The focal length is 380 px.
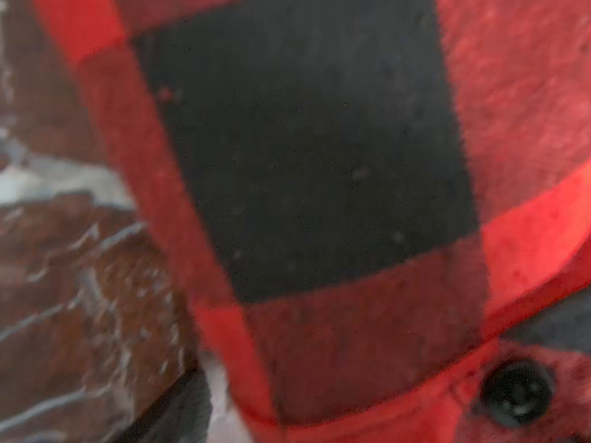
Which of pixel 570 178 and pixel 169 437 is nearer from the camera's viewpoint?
pixel 570 178

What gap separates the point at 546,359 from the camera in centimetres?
6.3

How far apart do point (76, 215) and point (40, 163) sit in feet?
0.04

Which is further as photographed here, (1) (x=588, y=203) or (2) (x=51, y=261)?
(2) (x=51, y=261)

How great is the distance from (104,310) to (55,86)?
0.146 ft

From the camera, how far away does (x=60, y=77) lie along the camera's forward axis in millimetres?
76

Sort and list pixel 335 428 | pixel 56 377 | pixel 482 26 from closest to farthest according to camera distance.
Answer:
pixel 482 26, pixel 335 428, pixel 56 377

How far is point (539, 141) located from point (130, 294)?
88mm

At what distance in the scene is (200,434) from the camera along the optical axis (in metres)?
0.10

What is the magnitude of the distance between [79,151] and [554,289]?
0.301 ft

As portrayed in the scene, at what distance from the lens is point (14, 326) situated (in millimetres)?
89

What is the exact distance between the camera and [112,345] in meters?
0.10

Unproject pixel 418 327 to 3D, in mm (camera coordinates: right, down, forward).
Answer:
(20, 16, 60)

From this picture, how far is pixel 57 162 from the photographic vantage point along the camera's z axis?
0.265ft

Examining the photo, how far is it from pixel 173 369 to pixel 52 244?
39mm

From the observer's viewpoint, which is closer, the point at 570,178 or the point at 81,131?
the point at 570,178

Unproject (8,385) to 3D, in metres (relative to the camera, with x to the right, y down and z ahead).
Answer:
(-0.057, 0.030, 0.092)

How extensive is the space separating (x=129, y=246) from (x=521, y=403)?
0.08 meters

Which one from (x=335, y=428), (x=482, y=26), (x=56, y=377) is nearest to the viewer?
(x=482, y=26)

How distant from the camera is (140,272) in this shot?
9.3 cm

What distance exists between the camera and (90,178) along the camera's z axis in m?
0.08

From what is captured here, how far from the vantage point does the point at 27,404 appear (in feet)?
0.31

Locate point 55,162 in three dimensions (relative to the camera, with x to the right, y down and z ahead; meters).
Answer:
(-0.045, -0.011, 0.081)
